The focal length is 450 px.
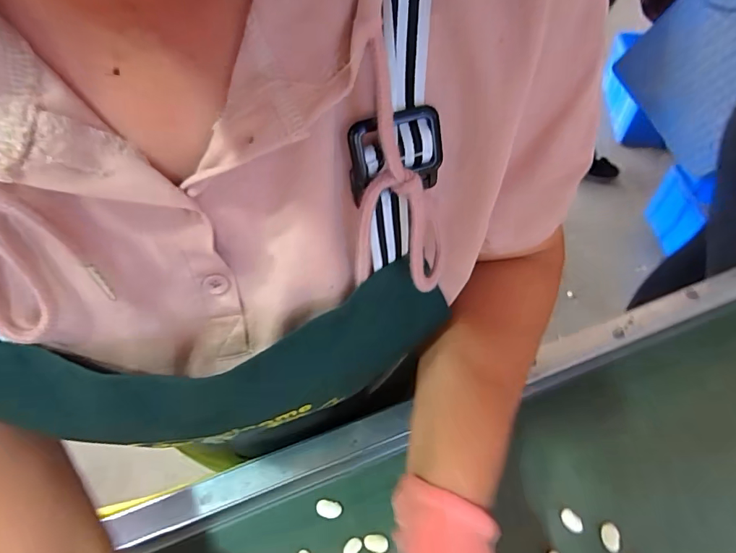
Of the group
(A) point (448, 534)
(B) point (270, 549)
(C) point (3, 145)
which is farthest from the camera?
(B) point (270, 549)

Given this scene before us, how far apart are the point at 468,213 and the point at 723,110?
106.9 centimetres

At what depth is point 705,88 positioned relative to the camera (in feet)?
3.204

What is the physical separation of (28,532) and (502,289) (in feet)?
1.081

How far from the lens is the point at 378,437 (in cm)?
41.4

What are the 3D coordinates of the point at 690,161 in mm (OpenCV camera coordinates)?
(772, -276, 1066)

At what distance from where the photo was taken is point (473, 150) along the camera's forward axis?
20.2 cm

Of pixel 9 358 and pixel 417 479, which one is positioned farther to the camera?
pixel 417 479

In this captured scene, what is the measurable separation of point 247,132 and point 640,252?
5.301 ft

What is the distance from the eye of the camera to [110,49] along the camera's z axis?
160 mm

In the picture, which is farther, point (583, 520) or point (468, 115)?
point (583, 520)

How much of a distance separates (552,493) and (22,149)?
1.422ft

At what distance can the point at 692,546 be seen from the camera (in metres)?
0.366

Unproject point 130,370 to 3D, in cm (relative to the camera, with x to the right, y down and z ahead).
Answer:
(-11.1, 4.4, 20.8)

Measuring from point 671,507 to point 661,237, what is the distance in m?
1.309

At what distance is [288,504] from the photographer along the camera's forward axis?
1.269 ft

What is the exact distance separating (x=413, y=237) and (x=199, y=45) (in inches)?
4.52

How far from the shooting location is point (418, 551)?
0.745 feet

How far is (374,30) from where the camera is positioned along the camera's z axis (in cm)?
15.3

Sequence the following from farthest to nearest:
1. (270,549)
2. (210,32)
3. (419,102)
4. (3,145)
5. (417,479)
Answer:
1. (270,549)
2. (417,479)
3. (419,102)
4. (210,32)
5. (3,145)

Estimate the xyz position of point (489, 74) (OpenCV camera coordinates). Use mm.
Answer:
(49, -81, 179)

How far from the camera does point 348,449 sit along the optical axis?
412mm
